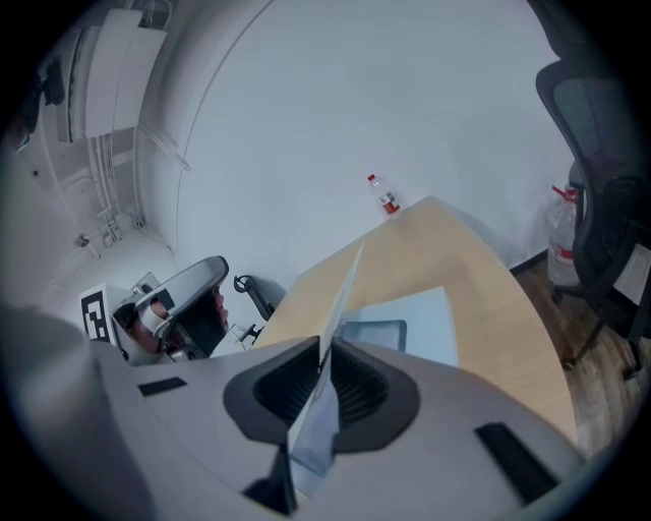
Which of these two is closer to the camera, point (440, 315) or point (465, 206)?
point (440, 315)

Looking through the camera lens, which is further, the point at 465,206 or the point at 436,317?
the point at 465,206

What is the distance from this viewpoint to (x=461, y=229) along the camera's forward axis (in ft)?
1.061

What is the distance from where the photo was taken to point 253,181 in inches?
32.24

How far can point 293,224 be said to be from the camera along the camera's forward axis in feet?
3.019

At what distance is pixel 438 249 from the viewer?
34.1 cm

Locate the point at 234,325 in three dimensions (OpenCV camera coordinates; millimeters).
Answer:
(-1570, 1032, 2235)

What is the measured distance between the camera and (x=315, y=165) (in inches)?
26.68

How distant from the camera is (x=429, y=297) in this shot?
0.210 m

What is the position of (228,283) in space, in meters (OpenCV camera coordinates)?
(-1.181, 0.236, 1.621)

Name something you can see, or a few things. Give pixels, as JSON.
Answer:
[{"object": "cover leaf", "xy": [345, 296]}]

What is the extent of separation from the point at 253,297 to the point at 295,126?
1373 mm

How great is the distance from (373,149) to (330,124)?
0.743ft

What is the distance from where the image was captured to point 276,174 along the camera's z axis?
0.759 meters

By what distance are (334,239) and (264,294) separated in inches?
41.30

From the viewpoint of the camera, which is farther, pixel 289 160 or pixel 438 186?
pixel 289 160

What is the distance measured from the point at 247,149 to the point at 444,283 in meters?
1.079

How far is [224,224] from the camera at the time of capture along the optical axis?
3.649ft
